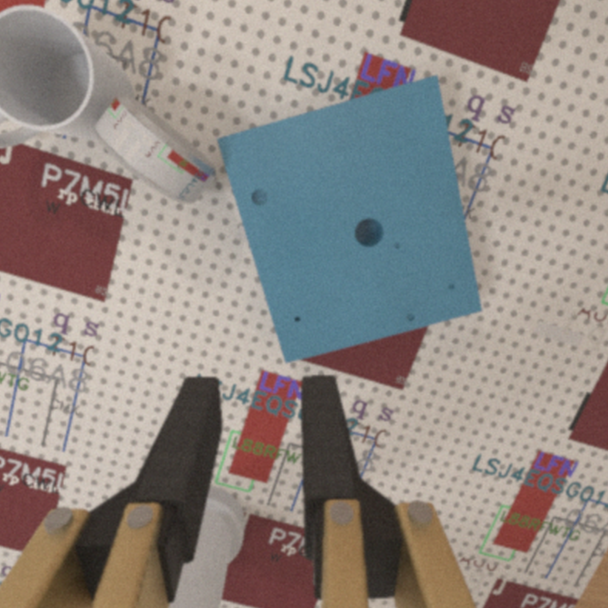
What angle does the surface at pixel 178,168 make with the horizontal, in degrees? 39
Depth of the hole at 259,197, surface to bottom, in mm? 5
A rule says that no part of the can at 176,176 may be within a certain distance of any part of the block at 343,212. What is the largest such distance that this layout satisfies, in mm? 8
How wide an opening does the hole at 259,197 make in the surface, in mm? 13
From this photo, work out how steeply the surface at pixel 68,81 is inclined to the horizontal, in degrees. 0
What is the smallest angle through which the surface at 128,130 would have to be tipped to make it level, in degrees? 14
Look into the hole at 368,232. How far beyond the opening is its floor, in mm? 25
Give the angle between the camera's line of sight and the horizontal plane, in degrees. 74
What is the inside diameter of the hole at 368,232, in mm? 23
